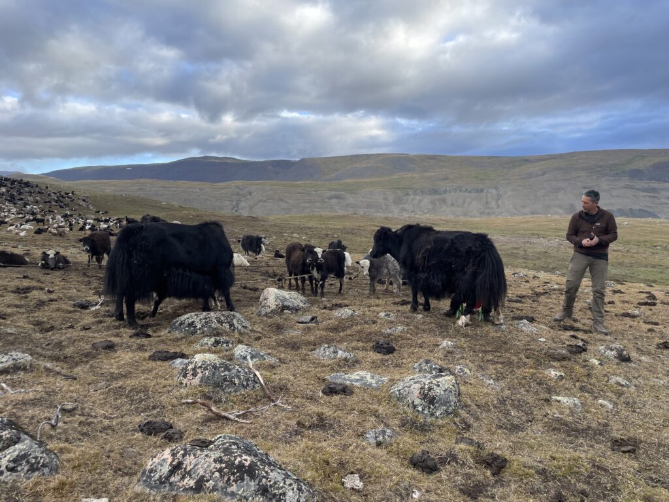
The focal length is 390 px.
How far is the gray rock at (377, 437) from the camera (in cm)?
444.5
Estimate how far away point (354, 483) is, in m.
3.621
